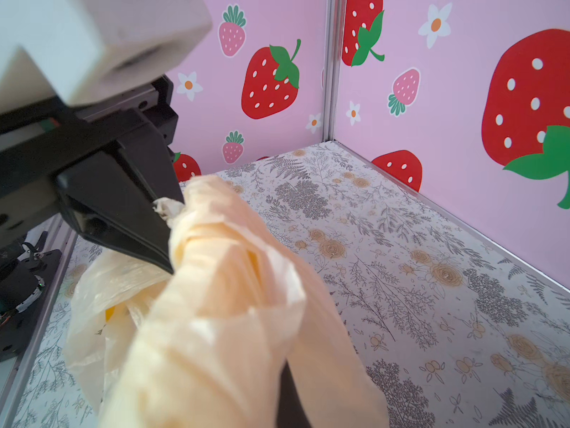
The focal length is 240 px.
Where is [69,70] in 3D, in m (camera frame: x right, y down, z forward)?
(-0.044, -0.027, 0.044)

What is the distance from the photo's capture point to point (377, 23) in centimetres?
55.2

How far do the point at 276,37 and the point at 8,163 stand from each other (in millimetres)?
685

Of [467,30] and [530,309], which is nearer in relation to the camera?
[530,309]

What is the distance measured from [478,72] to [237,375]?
549 millimetres

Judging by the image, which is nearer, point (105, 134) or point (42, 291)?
point (105, 134)

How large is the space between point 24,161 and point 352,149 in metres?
0.756

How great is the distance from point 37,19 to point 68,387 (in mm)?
406

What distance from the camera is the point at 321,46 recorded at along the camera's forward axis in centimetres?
67.6

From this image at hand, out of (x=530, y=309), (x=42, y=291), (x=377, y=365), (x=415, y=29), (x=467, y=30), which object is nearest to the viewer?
(x=377, y=365)

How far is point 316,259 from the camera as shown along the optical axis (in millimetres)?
423

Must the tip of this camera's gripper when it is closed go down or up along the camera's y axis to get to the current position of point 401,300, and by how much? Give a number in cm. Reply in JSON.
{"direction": "down", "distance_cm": 6.8}

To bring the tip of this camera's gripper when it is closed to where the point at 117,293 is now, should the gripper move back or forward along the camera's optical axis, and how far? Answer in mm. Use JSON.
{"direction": "forward", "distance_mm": 26}

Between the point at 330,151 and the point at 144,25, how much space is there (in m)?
0.710

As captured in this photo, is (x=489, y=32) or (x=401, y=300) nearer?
(x=401, y=300)

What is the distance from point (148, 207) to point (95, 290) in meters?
0.067

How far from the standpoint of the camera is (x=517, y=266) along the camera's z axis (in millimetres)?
400

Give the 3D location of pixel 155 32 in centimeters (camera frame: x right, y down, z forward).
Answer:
(-2.7, -3.5, 4.6)

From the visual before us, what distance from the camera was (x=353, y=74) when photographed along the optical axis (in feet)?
2.163

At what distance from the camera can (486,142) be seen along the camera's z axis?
17.06 inches

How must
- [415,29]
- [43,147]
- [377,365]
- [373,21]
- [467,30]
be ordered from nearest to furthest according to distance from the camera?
[43,147] < [377,365] < [467,30] < [415,29] < [373,21]

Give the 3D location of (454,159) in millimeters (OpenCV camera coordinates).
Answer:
(326, -99, 489)

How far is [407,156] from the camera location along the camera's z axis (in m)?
0.583

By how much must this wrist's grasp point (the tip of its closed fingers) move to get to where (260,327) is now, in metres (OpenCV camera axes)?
(0.001, -0.017, -0.024)

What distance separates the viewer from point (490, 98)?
1.351 ft

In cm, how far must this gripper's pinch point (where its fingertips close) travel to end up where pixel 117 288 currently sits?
8.7

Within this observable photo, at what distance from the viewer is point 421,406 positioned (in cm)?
27.2
